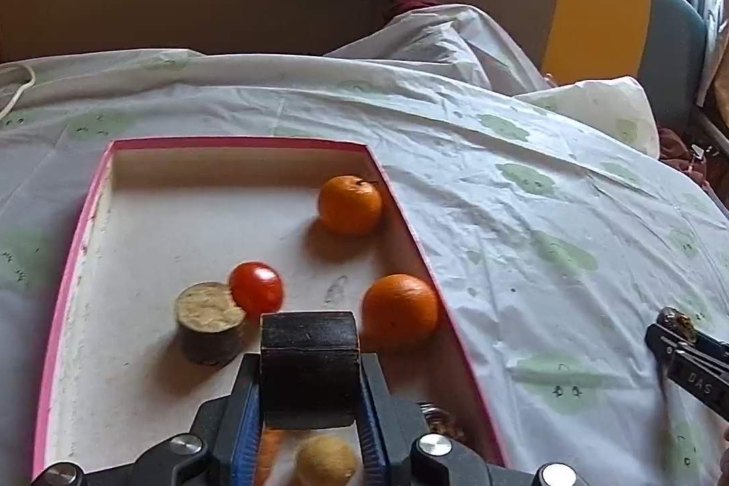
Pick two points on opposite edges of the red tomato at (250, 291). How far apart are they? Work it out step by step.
Physical size ≈ 2.6 cm
Opposite edges: (234, 300), (280, 276)
Size in pixels = √((280 - 234)² + (300 - 276)²) = 52 px
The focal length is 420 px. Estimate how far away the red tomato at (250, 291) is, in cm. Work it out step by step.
Depth = focal length · physical size / size in pixels = 420 · 2.6 / 52 = 21.0 cm
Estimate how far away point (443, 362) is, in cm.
19.9
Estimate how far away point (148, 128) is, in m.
0.325
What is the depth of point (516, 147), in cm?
38.7
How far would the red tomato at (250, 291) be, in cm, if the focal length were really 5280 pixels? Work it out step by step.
Depth = focal length · physical size / size in pixels = 5280 · 2.6 / 52 = 264.0 cm
